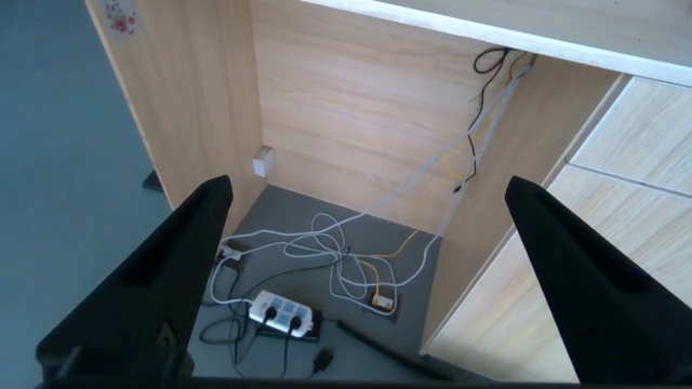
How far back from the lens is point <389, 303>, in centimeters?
115.8 centimeters
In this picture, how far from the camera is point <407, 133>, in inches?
41.8 inches
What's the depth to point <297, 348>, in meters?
1.052 meters
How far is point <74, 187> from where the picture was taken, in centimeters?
136.5 centimeters
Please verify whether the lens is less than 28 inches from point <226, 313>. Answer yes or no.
no
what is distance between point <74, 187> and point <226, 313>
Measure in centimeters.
83.2 centimeters
